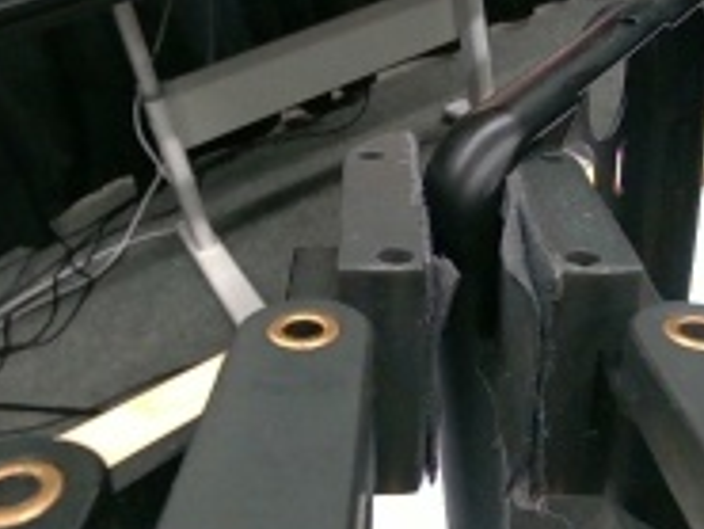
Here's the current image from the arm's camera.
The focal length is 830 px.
How far into the scene is the spot at pixel column 207, row 70, counting from the camera? Answer: Around 5.7 ft.
is the spot at pixel column 439, row 1 further away than 10 ft from cam Answer: No.
What's the camera's distance to the spot at pixel column 180, row 13? Answer: Around 6.2 ft.
What distance is the spot at pixel column 47, row 412 from the camera at? Answer: Around 5.0 ft.
Compute the depth of the spot at pixel column 412, row 24 in camera coordinates. Answer: Around 6.2 ft.
Give me the depth of the spot at pixel column 329, row 207. Answer: Around 6.3 ft.
